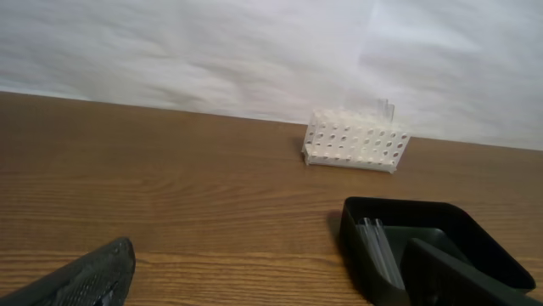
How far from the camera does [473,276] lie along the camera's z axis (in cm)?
6.7

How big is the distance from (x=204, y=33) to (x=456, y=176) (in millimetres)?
598

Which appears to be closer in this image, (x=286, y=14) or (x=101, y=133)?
(x=101, y=133)

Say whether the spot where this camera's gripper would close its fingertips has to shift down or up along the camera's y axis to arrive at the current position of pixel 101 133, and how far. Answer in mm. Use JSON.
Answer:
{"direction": "up", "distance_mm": 72}

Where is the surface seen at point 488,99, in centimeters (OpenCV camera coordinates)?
(56.7, -13.9, 69.2)

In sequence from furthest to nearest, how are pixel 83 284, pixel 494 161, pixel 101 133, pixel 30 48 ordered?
pixel 494 161, pixel 30 48, pixel 101 133, pixel 83 284

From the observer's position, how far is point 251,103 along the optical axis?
63.0 cm

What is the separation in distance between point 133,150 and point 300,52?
38.4 cm

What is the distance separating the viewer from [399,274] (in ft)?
1.033

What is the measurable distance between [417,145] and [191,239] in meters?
0.603

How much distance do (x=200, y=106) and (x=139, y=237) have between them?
371 millimetres

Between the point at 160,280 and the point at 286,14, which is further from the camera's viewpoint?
the point at 286,14

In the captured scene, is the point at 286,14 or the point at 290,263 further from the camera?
the point at 286,14

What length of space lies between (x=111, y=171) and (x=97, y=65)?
281 mm

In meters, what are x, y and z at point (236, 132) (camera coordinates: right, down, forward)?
(-0.061, -0.045, 0.577)

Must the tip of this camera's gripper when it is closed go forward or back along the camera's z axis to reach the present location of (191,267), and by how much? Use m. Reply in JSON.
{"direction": "forward", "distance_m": 0.191}

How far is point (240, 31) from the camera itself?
1.803 feet

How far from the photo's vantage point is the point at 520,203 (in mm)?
517

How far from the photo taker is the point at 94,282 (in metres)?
0.080

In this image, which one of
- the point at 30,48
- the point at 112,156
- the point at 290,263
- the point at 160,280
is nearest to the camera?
the point at 160,280

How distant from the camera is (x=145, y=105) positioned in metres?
0.607

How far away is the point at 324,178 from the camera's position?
480mm

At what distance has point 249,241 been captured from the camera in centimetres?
33.0

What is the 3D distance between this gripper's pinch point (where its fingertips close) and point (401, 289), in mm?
222

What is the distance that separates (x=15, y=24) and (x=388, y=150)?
72.7 centimetres

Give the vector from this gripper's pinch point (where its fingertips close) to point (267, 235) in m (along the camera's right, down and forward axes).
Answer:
(0.003, 0.066, 0.248)

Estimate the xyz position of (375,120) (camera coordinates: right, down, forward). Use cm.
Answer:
(20.3, -6.2, 50.6)
